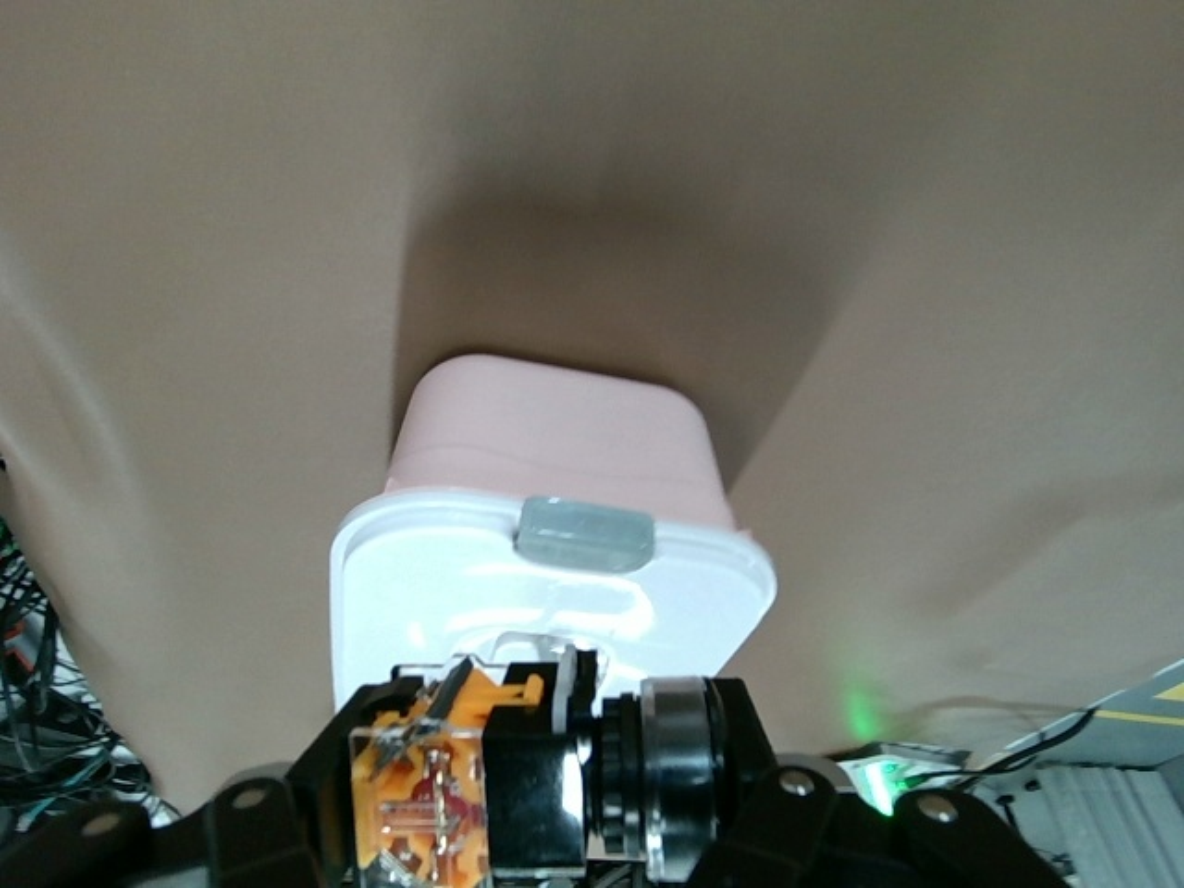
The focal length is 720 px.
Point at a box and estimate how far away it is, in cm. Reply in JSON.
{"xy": [554, 537], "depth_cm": 33.6}
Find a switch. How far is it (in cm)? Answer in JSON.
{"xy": [483, 759], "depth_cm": 12.0}
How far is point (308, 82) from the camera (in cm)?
33.0
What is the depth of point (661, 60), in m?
0.325
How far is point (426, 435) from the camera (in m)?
0.388
